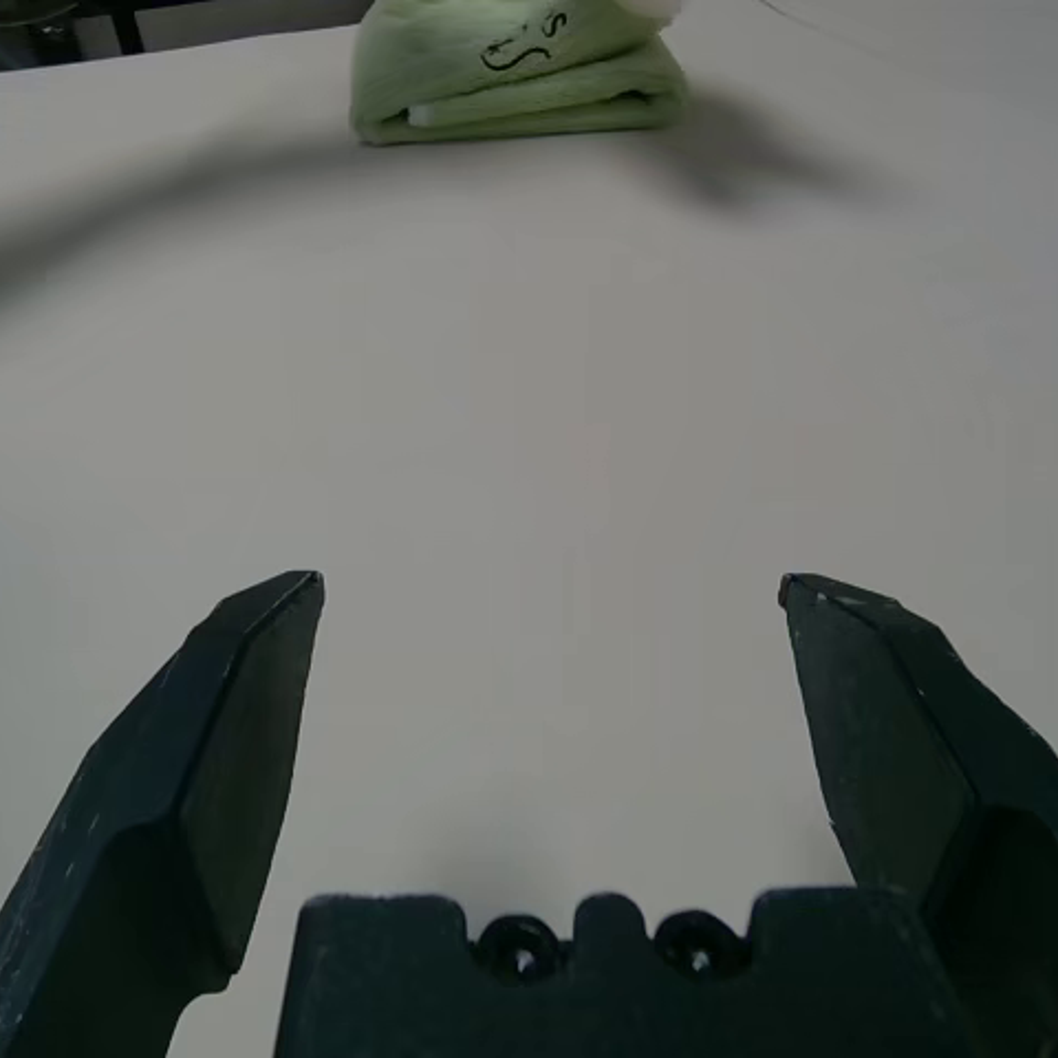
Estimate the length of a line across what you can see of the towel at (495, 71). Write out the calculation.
Actual size ≈ 17.0 cm
Edge pixels: (353, 71), (679, 71)
Apparent size = 679 - 353 = 326 px
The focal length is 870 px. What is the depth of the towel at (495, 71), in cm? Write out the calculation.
Depth = focal length · actual size / apparent size = 870 · 17.0 / 326 = 45.4 cm
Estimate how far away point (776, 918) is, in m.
0.060
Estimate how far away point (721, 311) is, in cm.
31.7
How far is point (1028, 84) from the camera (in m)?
0.481
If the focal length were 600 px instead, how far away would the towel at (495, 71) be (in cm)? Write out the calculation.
Depth = focal length · actual size / apparent size = 600 · 17.0 / 326 = 31.3 cm
